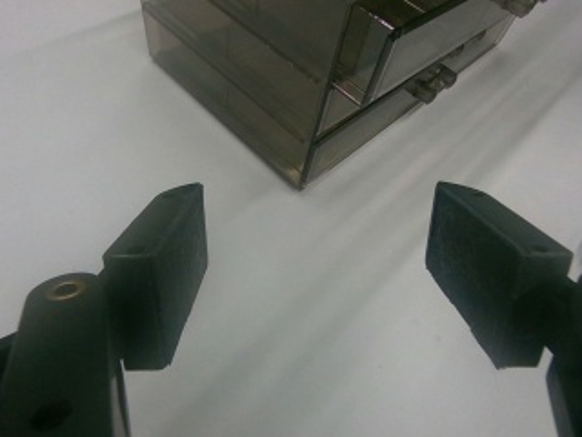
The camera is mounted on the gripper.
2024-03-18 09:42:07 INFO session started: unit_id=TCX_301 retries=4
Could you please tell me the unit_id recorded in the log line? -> TCX_301
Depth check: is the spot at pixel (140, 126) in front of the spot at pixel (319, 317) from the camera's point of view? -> nope
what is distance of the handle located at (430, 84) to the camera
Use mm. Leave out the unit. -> 243
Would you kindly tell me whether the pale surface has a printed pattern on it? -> No, it looks plain, with only soft shadows across it.
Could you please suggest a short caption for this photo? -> Open gripper facing a smoky, see-through drawer box
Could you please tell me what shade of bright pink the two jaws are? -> They aren't pink; they're dark, nearly black.
